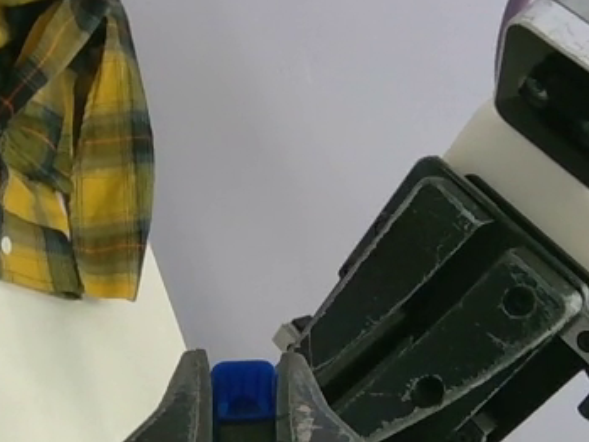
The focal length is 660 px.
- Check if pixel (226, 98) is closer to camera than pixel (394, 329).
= No
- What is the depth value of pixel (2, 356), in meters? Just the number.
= 0.404
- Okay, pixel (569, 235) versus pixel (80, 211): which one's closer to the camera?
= pixel (569, 235)
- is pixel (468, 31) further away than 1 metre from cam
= No
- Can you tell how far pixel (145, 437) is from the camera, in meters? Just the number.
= 0.092
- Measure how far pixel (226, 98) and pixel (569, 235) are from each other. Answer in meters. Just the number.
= 0.645
